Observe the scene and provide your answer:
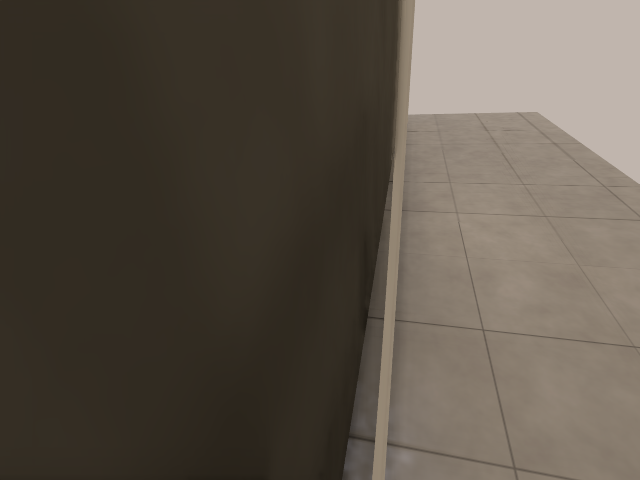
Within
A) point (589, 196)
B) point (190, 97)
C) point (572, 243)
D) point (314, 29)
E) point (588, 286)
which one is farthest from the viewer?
point (589, 196)

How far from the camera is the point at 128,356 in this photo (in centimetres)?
13.4

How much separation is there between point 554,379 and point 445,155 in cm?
210.9

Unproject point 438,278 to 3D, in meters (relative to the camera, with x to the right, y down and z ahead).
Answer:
(0.502, 0.163, 1.450)

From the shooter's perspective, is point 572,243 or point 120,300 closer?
point 120,300

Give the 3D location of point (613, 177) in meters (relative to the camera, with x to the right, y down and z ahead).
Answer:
(1.886, -0.402, 2.201)

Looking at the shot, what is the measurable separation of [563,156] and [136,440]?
3.183 meters

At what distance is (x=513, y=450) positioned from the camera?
2.805 feet

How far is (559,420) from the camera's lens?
2.987ft

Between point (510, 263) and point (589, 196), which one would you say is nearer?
point (510, 263)

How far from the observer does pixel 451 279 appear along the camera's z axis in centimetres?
143.9

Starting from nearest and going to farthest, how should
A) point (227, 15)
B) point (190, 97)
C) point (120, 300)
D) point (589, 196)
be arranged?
point (120, 300)
point (190, 97)
point (227, 15)
point (589, 196)

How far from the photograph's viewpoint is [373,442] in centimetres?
89.4

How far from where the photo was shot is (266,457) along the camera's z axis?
0.296 meters

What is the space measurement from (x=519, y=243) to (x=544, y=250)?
10.5cm

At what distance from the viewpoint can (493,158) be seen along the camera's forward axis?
2.648 metres

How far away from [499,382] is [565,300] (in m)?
0.514

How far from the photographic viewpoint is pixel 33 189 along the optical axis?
9.6 centimetres

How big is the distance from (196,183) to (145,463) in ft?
0.418

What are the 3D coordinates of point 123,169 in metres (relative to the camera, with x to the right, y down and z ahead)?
(-0.072, -0.026, 0.126)

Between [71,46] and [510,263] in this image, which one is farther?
[510,263]

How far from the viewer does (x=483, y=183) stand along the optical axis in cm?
225.8

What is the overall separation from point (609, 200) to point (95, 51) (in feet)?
8.236
